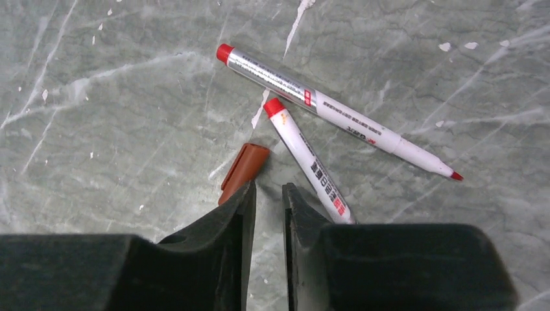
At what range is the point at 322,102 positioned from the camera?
0.135 meters

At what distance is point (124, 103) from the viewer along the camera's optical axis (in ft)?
0.553

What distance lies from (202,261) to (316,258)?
0.095 ft

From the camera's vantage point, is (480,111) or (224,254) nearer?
(224,254)

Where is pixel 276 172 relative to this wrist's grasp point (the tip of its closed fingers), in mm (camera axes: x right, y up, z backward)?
(4, 8, -7)

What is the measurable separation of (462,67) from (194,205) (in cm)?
15.9

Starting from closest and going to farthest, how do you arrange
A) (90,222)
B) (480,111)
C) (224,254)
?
(224,254)
(480,111)
(90,222)

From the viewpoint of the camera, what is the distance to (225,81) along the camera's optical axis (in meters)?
0.153

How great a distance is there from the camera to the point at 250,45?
0.147 metres

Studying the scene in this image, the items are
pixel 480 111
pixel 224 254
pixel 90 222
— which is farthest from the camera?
pixel 90 222

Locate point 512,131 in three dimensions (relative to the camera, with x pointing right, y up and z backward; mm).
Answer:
(108, 10, -129)

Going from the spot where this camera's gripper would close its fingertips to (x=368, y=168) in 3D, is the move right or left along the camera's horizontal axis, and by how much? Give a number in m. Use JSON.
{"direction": "right", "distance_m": 0.052}

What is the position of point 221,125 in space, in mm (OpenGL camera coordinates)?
(-33, 16, -158)

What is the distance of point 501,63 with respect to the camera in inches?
4.92

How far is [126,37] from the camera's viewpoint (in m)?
0.161

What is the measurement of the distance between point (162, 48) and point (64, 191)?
0.122 metres

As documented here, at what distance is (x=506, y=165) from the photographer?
0.132m

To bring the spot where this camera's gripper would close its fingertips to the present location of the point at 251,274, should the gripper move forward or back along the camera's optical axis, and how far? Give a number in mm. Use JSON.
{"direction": "forward", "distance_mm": 22}

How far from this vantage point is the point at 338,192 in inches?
5.77

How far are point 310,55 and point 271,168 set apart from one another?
6.3 centimetres

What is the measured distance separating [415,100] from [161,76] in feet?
0.450

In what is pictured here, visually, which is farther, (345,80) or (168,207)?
(168,207)

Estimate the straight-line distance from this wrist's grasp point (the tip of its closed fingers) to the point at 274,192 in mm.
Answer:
10

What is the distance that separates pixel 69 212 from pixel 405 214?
216 mm

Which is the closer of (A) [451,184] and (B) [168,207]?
(A) [451,184]

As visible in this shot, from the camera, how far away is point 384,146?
13.4cm

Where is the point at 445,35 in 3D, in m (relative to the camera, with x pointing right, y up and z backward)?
(0.076, 0.054, -0.128)
